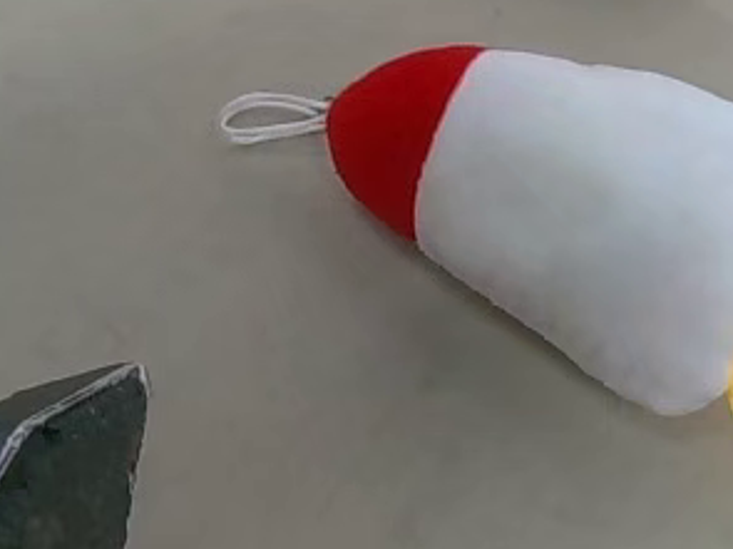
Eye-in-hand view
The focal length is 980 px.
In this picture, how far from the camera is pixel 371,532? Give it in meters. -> 0.187m
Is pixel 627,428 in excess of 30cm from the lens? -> no
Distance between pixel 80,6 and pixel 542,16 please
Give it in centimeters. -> 13.1cm
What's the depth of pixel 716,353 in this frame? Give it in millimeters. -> 197mm
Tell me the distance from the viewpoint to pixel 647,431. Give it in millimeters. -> 208mm
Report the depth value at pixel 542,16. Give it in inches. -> 11.4in
